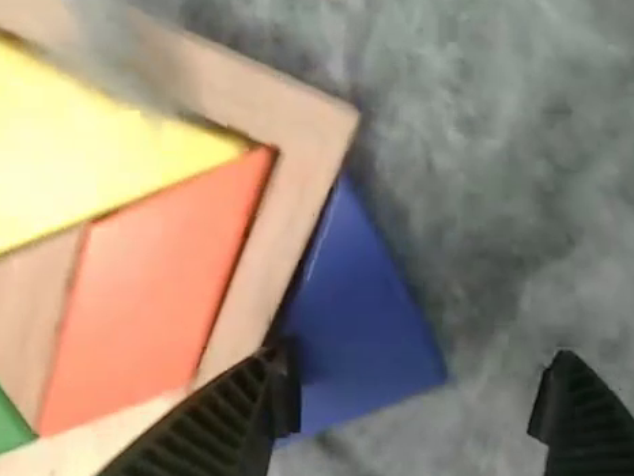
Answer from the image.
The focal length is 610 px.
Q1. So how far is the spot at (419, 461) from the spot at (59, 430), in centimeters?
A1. They're about 7.5 cm apart.

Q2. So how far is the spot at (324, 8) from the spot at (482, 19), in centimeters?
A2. They're about 2.7 cm apart.

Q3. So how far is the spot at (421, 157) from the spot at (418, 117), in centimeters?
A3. They're about 0.7 cm apart.

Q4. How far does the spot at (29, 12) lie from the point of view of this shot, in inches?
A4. It's about 3.9 in away.

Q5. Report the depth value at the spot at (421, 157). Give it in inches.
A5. It's roughly 4.4 in from the lens.

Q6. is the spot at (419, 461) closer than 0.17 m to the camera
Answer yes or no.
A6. yes

